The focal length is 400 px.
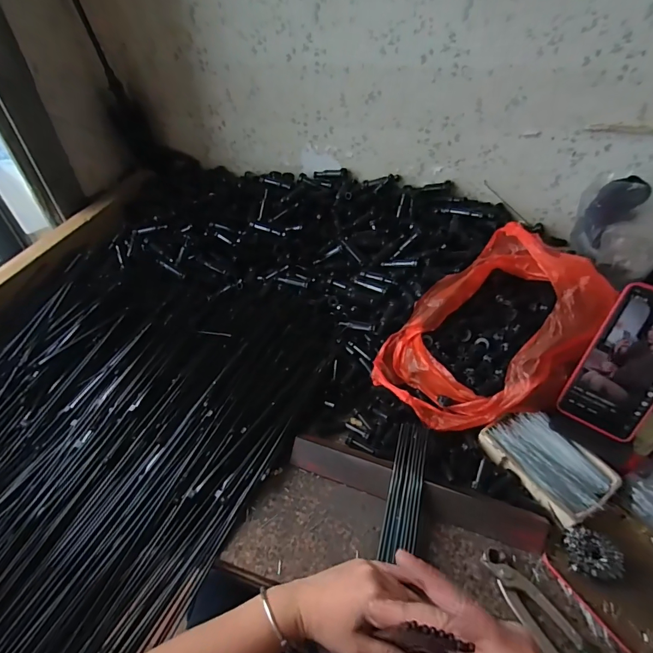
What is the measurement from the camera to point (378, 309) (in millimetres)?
624

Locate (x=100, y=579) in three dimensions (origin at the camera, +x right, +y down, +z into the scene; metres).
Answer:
(-0.231, 0.257, 0.399)

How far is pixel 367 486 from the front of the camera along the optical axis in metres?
0.48

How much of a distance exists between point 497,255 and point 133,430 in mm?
550

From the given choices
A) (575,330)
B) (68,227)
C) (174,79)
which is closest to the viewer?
(575,330)

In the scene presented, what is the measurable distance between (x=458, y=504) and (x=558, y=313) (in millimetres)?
256

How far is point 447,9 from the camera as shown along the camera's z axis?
0.58 meters

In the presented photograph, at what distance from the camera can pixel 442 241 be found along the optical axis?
0.65 m

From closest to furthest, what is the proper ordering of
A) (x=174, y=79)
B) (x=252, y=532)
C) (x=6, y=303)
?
(x=252, y=532) → (x=6, y=303) → (x=174, y=79)

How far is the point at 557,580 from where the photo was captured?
0.42 m

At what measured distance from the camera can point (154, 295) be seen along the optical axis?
639mm

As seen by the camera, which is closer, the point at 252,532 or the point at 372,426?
the point at 252,532

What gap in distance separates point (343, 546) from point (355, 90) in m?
0.69

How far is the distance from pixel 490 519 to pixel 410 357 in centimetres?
20.6

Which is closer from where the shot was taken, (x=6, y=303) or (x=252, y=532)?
(x=252, y=532)

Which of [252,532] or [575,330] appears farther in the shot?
[575,330]

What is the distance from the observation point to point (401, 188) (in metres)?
0.75

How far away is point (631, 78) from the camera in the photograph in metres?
0.59

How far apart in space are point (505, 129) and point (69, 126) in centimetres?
76.3

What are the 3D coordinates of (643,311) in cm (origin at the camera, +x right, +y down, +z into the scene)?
(33.1, -1.6, 44.4)

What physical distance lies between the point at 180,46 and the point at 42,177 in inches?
13.65

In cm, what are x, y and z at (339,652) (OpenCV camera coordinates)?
(1.0, 27.3, 34.3)

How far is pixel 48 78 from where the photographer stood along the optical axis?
0.65 m
